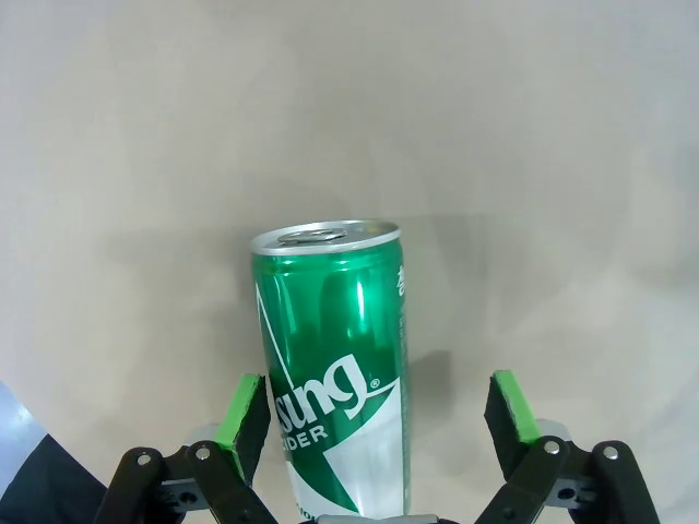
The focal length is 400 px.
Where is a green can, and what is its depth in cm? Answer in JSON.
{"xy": [333, 361], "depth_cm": 11.7}
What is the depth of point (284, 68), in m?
0.141
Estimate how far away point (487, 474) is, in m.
0.186
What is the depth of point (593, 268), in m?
0.155
